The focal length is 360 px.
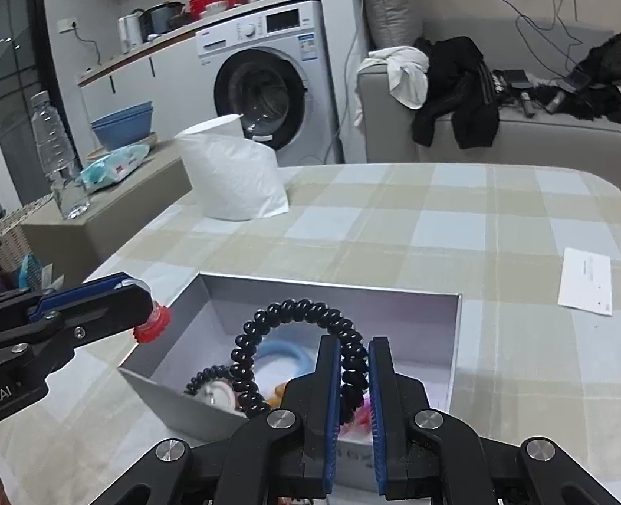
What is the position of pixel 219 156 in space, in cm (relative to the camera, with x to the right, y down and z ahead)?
(-12.2, -12.4, 45.5)

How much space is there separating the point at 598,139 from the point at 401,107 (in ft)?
2.20

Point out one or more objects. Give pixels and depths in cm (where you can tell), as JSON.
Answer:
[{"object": "white slip", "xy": [587, 280], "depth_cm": 24.5}, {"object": "blue ring", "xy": [280, 350]}, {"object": "black coil tie", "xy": [285, 315]}]

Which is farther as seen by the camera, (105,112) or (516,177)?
(105,112)

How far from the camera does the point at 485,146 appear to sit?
3.385 ft

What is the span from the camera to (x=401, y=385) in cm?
9.4

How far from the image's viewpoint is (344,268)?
336mm

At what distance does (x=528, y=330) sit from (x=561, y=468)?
0.20 metres

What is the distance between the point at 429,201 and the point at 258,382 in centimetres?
29.3

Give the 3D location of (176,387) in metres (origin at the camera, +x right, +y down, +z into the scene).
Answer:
(-0.095, 0.092, 0.228)

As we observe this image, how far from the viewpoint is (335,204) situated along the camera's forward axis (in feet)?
1.48

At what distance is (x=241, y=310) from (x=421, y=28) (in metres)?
1.56

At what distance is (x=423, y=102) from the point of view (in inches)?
41.84

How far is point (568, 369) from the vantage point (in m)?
0.19

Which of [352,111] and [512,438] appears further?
[352,111]

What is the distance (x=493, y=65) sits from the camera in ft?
4.30

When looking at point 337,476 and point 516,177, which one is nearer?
point 337,476

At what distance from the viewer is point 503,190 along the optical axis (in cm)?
40.5
